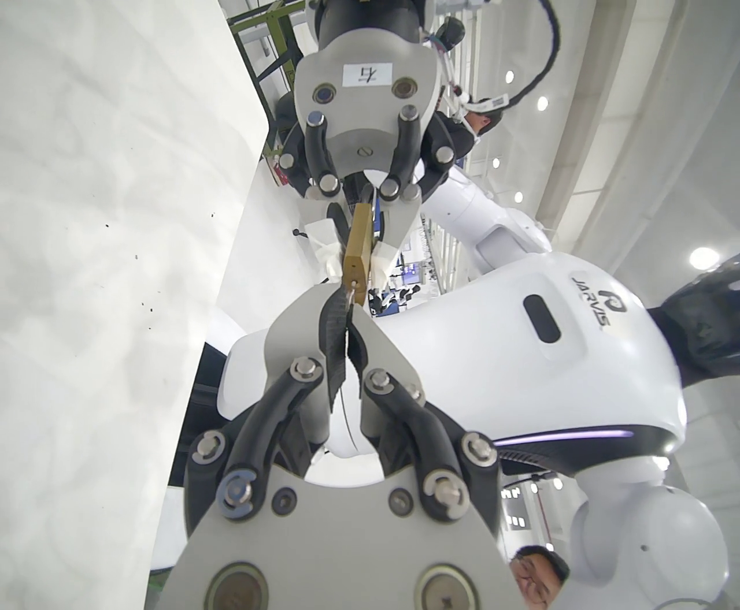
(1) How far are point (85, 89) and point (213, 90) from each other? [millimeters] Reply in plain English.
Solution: The actual distance between point (85, 89) and point (213, 90) is close to 242 millimeters.
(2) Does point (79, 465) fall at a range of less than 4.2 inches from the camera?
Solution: No.
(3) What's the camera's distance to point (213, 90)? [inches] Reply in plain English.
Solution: Point (213, 90) sits 15.8 inches from the camera.
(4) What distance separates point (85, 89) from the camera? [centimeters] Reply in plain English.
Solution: Measured from the camera, point (85, 89) is 21.0 centimeters away.
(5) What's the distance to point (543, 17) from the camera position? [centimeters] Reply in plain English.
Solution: The camera is separated from point (543, 17) by 313.1 centimeters.
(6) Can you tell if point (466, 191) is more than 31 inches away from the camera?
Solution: No.
